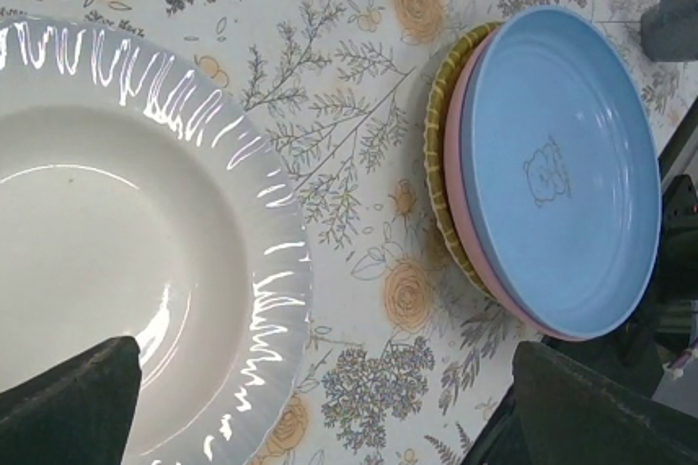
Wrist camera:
nearest to the jaws — the cream plate at pixel (44, 190) or the speckled plate at pixel (465, 46)?
Answer: The cream plate
